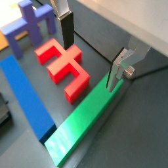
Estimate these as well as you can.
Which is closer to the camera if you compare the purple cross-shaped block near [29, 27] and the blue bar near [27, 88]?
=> the blue bar
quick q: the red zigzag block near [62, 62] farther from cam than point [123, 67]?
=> yes
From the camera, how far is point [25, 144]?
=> ~21.7 cm
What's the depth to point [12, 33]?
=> ~27.9 cm
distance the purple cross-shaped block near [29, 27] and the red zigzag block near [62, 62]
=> ~13.7 cm
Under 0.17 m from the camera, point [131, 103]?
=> no
